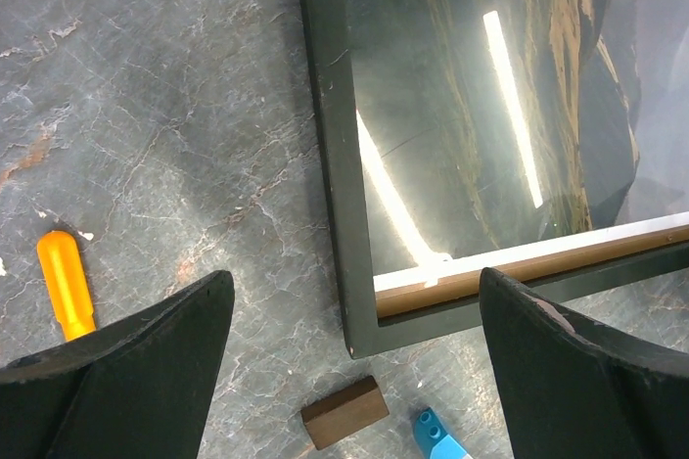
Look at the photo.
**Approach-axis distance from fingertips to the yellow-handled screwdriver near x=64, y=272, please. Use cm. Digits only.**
4.6

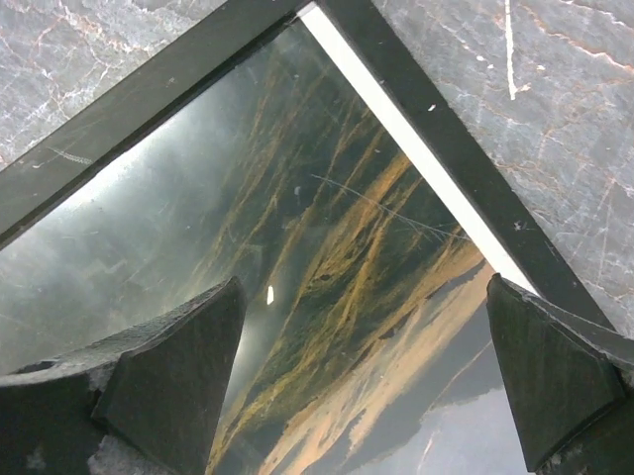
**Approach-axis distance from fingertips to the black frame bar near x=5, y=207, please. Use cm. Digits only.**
4.7

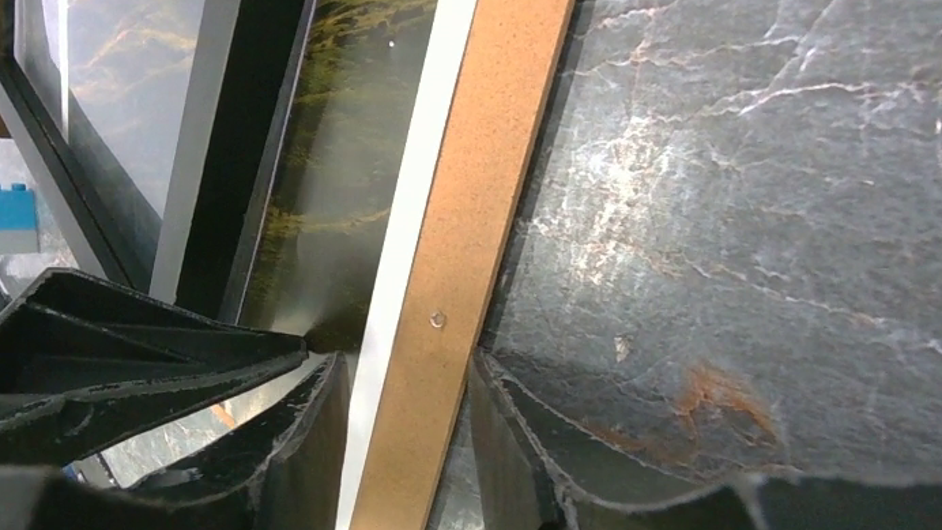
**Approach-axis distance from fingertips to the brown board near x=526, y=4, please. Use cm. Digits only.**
5.1

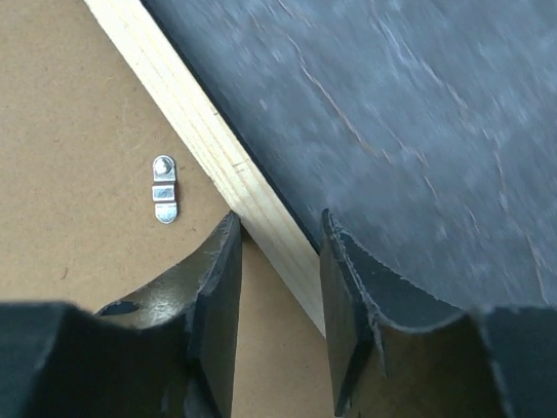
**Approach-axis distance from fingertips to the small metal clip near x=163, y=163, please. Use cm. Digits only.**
1.9

